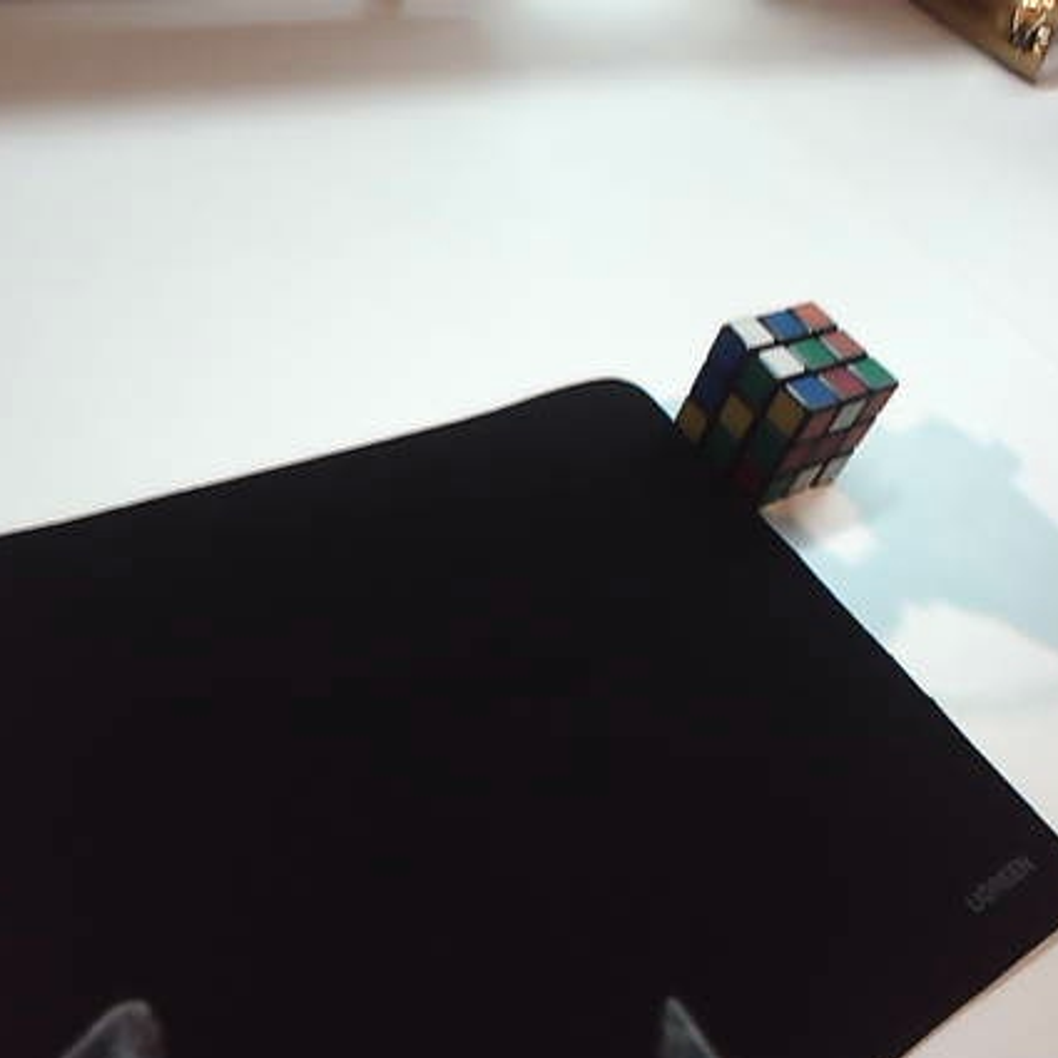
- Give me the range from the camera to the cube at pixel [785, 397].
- Roughly 0.454 m.
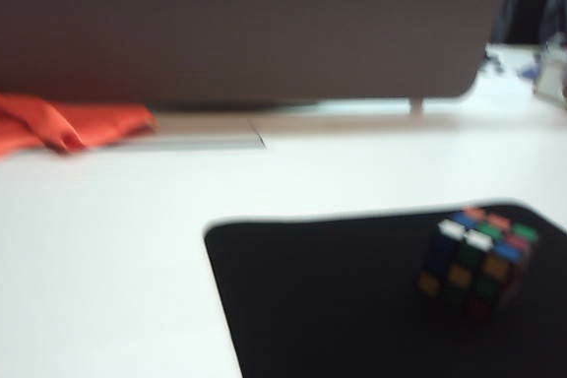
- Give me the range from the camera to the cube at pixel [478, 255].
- Roughly 0.314 m.
